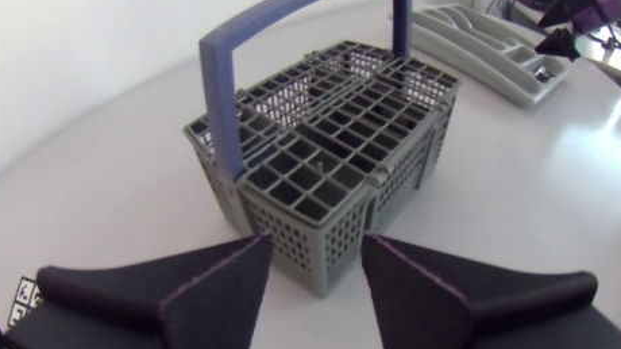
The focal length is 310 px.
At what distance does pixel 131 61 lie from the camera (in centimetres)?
51.4

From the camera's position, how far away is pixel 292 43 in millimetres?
612

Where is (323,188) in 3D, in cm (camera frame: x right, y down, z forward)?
(0.8, 0.9, 19.3)

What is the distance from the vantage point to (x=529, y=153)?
0.353 meters

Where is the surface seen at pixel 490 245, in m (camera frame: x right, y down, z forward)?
(0.183, 0.074, 0.269)

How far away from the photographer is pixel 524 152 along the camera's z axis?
1.165 feet

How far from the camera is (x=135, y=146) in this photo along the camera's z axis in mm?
409

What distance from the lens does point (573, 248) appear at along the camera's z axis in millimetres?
247

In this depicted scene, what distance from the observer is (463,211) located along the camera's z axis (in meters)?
0.301

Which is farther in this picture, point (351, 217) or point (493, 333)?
point (351, 217)

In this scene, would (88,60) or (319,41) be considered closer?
(88,60)

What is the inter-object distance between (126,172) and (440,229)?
40.2 centimetres

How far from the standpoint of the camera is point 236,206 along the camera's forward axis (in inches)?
8.85

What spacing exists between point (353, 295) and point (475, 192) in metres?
0.187

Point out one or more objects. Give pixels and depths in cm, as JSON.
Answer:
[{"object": "tray", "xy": [492, 50], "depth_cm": 48.5}, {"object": "basket", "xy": [330, 145], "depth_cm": 20.9}]

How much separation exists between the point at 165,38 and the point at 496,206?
0.645 m

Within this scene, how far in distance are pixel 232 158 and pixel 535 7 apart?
1479mm

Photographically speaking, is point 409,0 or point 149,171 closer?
point 409,0
